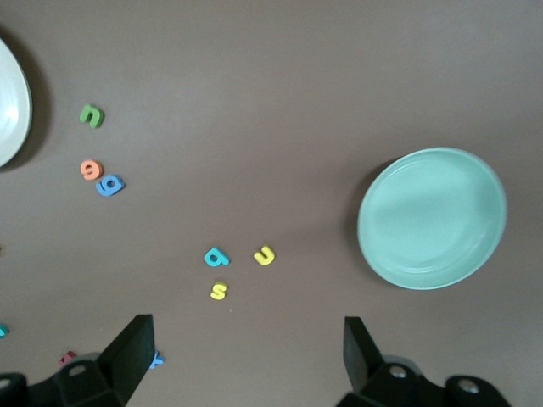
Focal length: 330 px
In the wrist camera view, aligning the jaws with the plate @ [433, 215] takes a move of 0.238 m to the right and 0.010 m up.
The plate @ [433, 215] lies ahead of the gripper tips, along the gripper axis, by 0.297 m.
